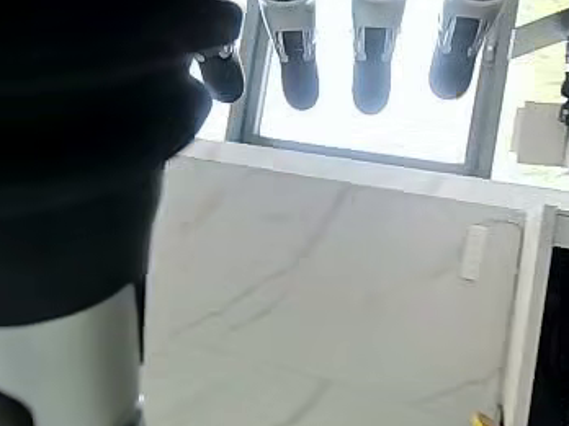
Operator: Give me the depth of the surface at x=486, y=261. Answer in feet. Leave out the unit.
Robot: 6.4
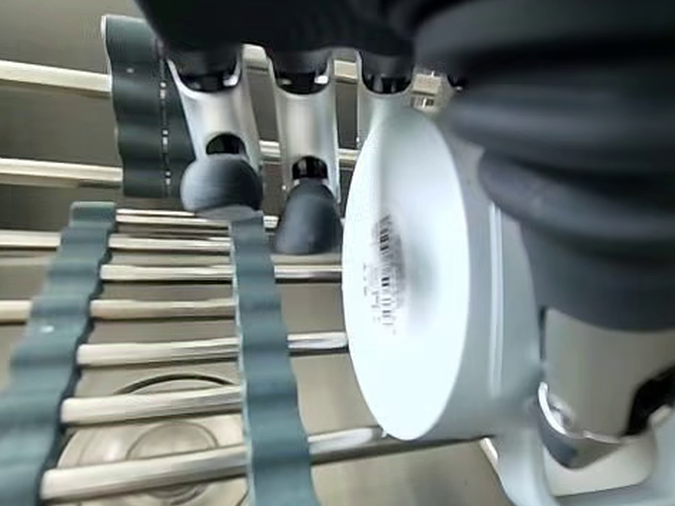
Operator: Give me the depth of the surface at x=401, y=42. Answer in feet. Leave out the unit.
Robot: 0.3
